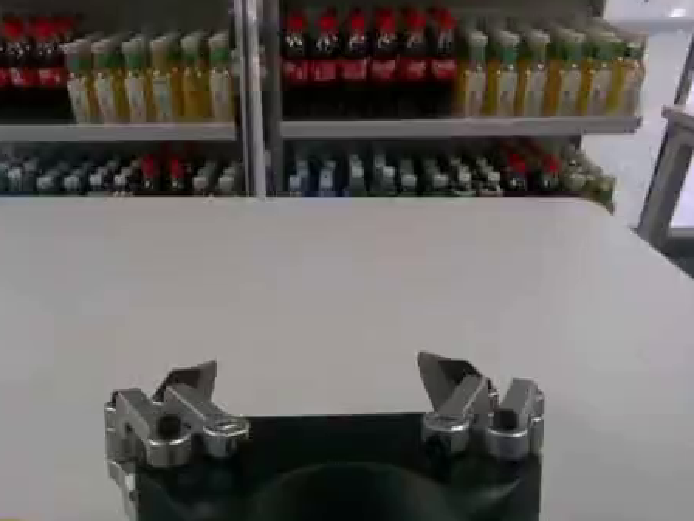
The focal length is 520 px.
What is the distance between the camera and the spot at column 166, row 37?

1238 millimetres

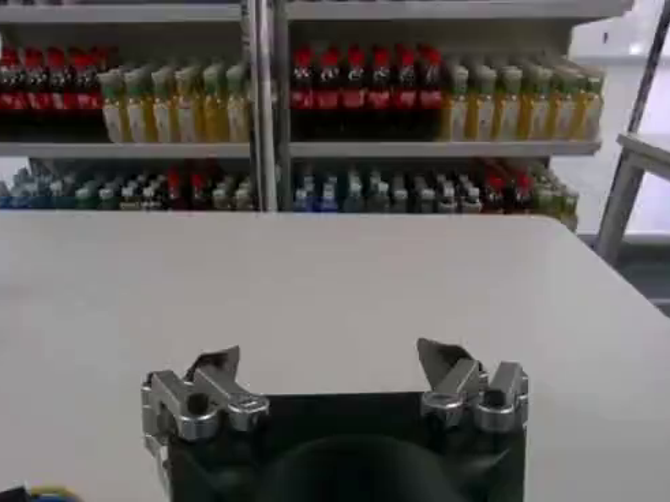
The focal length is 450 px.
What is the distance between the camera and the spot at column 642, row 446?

295 millimetres

